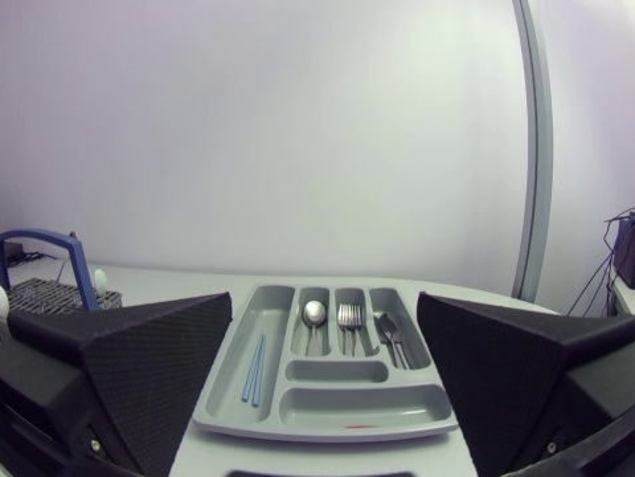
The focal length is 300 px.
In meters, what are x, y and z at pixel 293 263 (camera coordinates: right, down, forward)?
(-0.067, 0.067, 0.820)

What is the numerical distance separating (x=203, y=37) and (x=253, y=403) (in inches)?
34.41

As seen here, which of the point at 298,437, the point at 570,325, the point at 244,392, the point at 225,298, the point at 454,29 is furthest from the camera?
the point at 454,29

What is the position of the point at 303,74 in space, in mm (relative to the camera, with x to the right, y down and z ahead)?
(-40, -431, 712)

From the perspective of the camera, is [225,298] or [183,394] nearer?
[183,394]

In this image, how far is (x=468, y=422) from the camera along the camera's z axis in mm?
64

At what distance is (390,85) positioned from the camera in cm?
72.6

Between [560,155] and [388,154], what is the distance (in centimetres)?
66.5

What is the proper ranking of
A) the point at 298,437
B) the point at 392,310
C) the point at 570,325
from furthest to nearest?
the point at 392,310
the point at 298,437
the point at 570,325

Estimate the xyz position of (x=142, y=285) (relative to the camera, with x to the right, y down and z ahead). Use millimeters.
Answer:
(-448, 125, 671)

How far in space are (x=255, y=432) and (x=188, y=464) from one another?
84mm

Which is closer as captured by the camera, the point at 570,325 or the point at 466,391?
the point at 570,325

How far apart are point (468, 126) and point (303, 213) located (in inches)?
21.54

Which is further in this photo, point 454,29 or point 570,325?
point 454,29

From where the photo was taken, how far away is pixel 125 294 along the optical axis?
605 mm

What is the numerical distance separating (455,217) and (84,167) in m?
1.167

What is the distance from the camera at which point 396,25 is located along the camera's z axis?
684mm

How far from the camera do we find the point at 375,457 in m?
0.246

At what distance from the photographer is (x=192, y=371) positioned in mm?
73

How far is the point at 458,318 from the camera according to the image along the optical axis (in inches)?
2.94

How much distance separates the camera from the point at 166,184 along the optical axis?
75.7 centimetres

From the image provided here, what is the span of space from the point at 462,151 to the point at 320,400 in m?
0.759

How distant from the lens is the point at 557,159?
775mm
